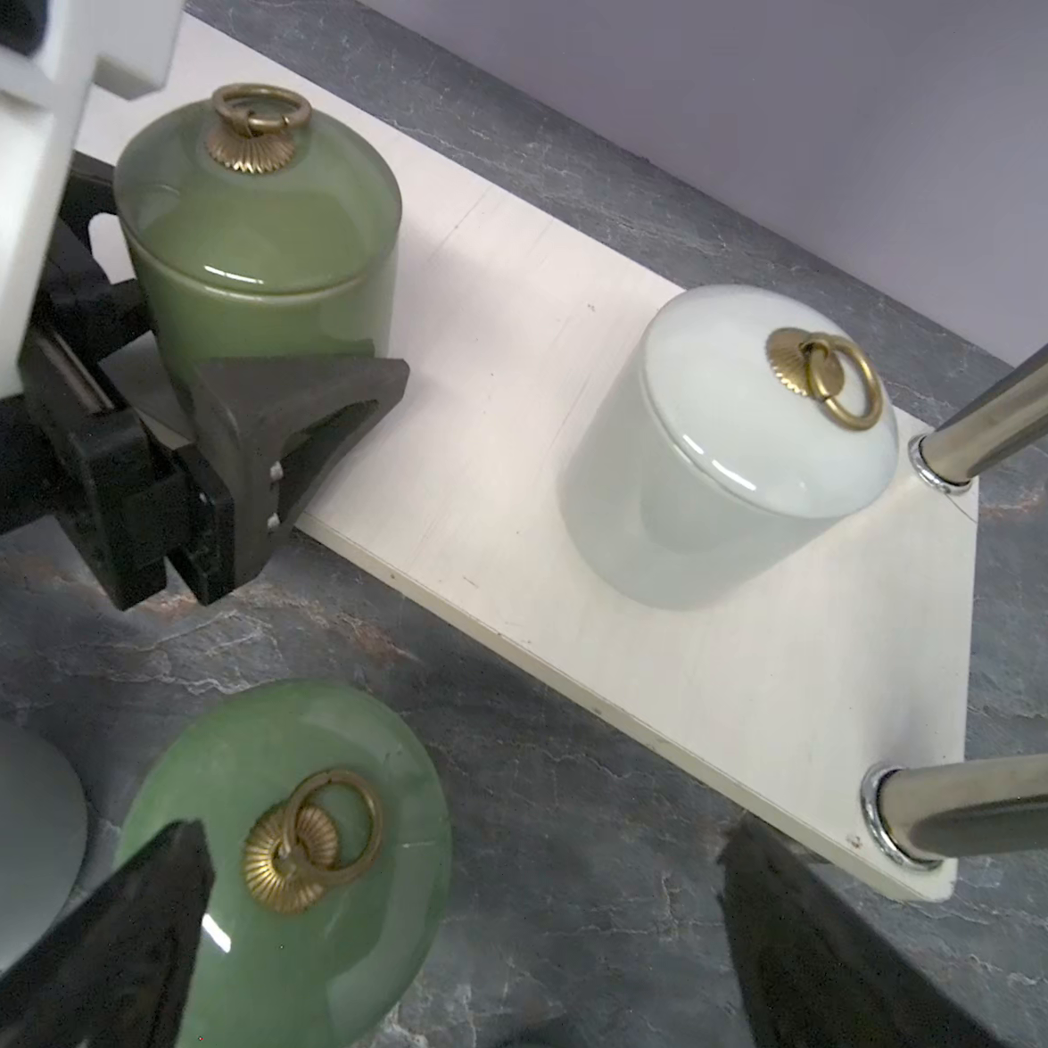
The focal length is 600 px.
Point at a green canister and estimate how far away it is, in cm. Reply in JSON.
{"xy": [253, 194], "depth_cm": 14.0}
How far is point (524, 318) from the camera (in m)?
0.268
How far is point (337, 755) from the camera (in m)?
0.151
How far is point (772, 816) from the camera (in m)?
0.199
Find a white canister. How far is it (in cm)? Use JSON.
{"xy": [741, 440], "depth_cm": 15.0}
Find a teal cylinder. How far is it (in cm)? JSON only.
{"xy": [295, 978], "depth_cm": 13.1}
